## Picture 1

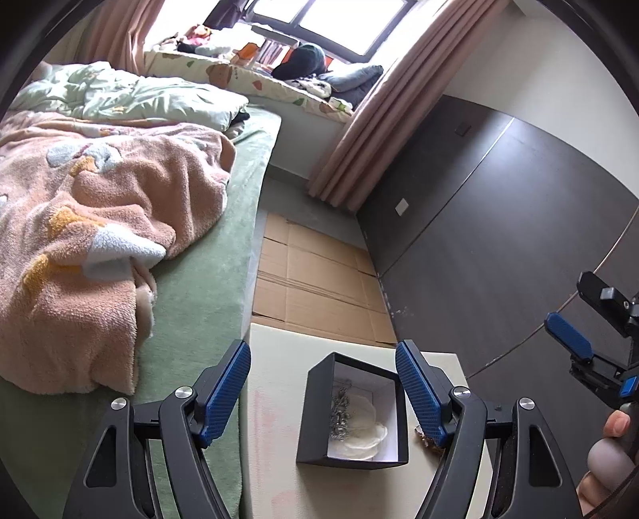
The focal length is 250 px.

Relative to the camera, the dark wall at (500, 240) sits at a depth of 753mm.
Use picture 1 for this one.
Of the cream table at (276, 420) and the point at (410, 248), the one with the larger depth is the point at (410, 248).
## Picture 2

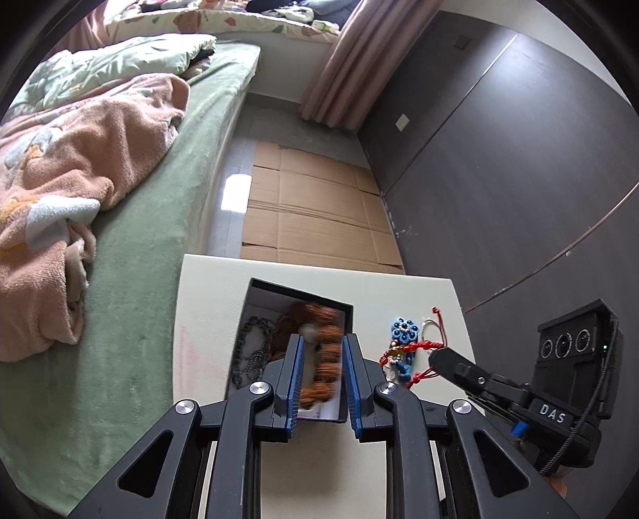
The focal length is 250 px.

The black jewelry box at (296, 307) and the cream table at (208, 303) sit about 95mm from each other.
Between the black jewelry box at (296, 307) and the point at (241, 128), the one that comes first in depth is the black jewelry box at (296, 307).
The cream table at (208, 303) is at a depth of 242mm.
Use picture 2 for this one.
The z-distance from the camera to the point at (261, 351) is 237mm.
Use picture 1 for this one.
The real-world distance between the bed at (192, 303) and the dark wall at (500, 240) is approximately 985mm.
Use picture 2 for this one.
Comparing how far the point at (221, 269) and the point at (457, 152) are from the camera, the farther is the point at (457, 152).
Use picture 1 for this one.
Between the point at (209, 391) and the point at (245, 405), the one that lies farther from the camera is the point at (245, 405).
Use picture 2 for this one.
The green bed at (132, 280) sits 214mm from the camera.
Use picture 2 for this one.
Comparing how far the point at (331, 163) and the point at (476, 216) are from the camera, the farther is the point at (331, 163).
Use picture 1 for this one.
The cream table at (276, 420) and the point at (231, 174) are 504mm apart.
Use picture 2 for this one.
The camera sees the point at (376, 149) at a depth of 1334mm.
